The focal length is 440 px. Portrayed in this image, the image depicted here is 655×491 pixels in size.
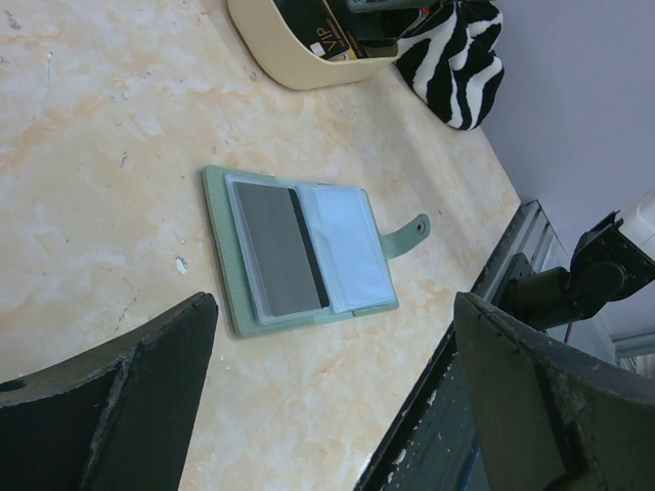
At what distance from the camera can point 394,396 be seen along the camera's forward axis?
31.8cm

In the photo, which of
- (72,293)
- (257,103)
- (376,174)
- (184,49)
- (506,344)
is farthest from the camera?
(376,174)

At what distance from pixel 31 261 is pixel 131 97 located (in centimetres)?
11.2

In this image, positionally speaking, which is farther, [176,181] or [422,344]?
[422,344]

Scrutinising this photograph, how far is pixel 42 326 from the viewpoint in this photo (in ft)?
0.592

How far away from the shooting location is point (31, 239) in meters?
0.189

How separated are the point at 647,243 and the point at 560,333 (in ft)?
0.729

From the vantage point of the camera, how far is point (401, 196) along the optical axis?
1.419 feet

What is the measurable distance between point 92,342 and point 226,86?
0.198 meters

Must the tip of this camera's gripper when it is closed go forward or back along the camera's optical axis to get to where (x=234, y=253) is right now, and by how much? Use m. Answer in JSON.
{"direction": "forward", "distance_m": 0.103}

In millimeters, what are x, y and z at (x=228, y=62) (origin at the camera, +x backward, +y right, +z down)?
(-322, -72, -133)

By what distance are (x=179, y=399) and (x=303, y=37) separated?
12.16 inches

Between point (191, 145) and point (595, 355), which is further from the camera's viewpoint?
point (595, 355)

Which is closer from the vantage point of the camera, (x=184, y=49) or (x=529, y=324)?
(x=184, y=49)

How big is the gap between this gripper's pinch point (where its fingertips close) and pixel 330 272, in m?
0.155

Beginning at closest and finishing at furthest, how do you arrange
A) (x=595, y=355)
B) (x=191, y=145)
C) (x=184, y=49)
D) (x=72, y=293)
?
1. (x=72, y=293)
2. (x=191, y=145)
3. (x=184, y=49)
4. (x=595, y=355)

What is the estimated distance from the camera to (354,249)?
331 mm

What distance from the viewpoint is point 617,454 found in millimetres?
62

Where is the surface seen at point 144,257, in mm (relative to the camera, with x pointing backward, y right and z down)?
(-223, -92, 6)

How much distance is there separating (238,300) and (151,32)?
181 mm

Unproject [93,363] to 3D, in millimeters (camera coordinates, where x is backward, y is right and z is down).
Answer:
(-86, -46, 23)

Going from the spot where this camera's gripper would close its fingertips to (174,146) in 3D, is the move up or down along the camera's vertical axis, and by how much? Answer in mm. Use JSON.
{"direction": "up", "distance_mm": 77}

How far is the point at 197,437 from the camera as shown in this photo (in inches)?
8.22

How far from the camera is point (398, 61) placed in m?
0.531

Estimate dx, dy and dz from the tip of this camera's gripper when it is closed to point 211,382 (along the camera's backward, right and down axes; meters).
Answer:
(-0.075, -0.061, 0.050)

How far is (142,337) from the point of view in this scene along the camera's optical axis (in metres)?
0.101

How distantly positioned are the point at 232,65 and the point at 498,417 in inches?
11.76
